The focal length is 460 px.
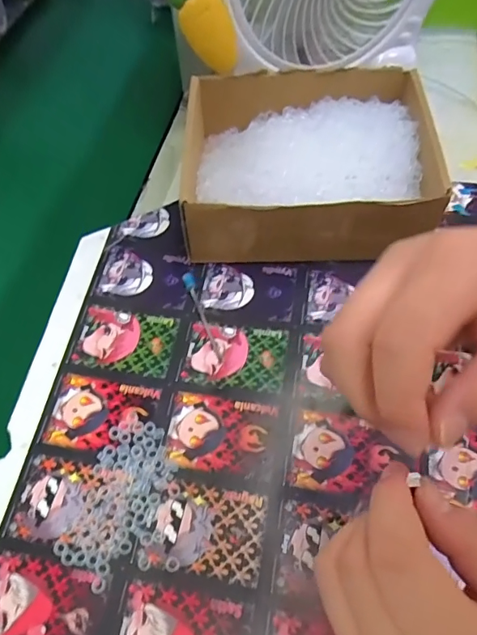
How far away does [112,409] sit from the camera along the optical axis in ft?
1.122

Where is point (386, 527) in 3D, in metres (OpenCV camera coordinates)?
(0.052, 0.074, 0.158)

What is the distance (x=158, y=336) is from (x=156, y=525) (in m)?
0.150

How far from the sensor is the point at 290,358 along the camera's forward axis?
1.187 ft

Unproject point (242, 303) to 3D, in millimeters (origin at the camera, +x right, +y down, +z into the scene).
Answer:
(3, -11, 394)

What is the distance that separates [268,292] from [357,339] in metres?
0.226

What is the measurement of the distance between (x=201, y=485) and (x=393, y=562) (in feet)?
0.597

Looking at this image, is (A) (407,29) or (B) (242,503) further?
(A) (407,29)

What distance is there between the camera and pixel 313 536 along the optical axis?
29.3 centimetres

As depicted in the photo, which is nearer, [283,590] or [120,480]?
[283,590]

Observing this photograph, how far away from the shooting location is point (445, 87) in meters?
0.536

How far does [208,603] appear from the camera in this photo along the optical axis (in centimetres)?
27.1

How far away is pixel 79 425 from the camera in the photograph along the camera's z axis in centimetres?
33.4

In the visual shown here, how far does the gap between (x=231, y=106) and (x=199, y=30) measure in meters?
0.069

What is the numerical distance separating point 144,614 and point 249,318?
22.9 cm

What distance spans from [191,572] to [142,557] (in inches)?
1.33

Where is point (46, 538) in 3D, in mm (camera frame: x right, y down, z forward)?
(-129, 149, 289)

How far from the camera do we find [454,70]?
0.560 meters

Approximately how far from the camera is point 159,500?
0.303 meters

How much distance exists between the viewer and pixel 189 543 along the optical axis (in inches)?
11.40

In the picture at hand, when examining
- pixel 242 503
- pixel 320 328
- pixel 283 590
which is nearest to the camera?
pixel 283 590

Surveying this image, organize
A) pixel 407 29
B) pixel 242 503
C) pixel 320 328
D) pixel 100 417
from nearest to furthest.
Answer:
pixel 242 503 → pixel 100 417 → pixel 320 328 → pixel 407 29

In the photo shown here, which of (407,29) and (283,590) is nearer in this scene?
(283,590)
